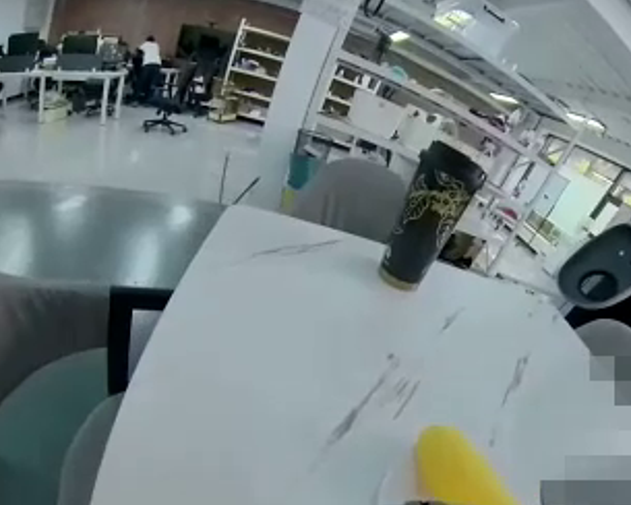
camera distance: the point at (274, 388) less than the black cup at (429, 214)? Answer yes or no.
Answer:
Yes.
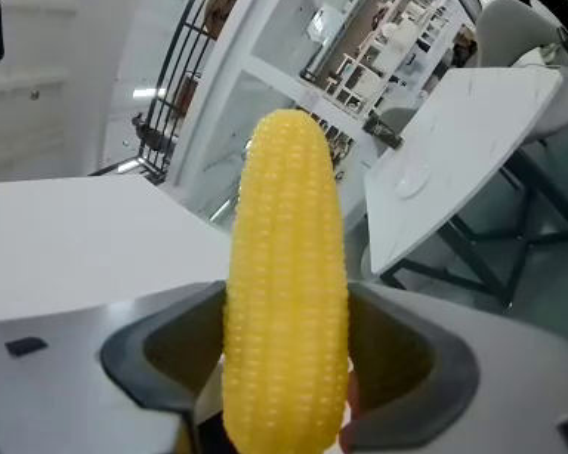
camera distance: the point at (219, 62) less than the corn cob at (280, 249)? Answer yes or no.
Answer:
No.
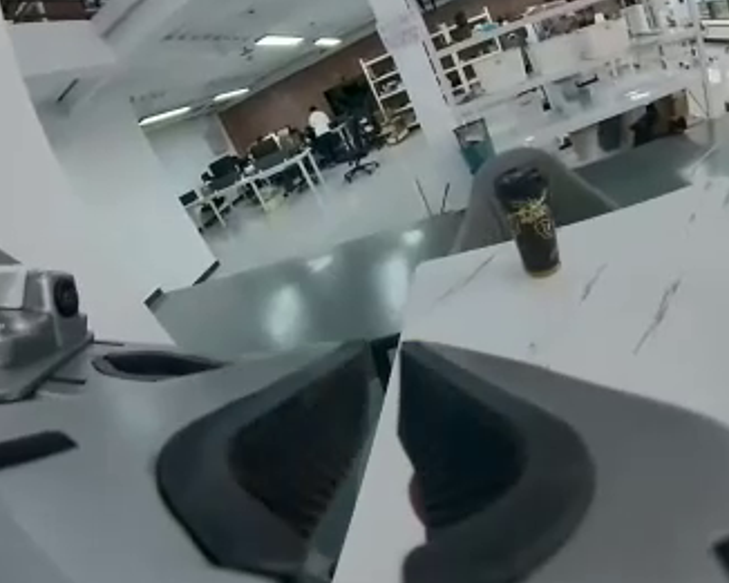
camera distance: the point at (95, 56) less than the cup at (528, 222)? Answer yes or no.
Answer:
No.
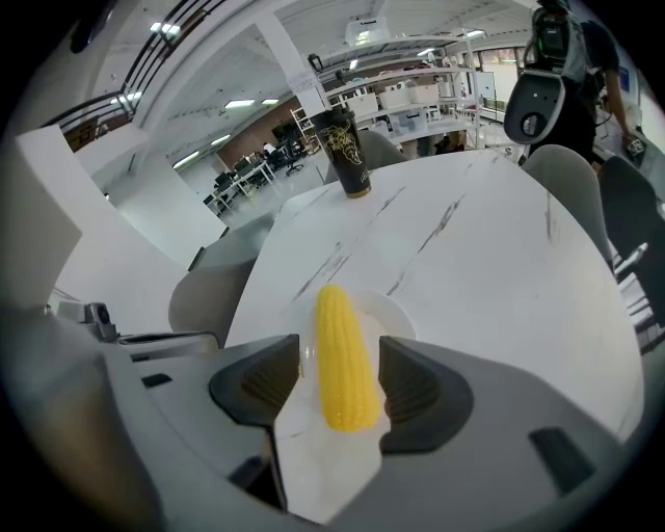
camera distance: the tall black cup at (348, 151) less than the point at (367, 338)? Answer yes or no.
Answer:
No.
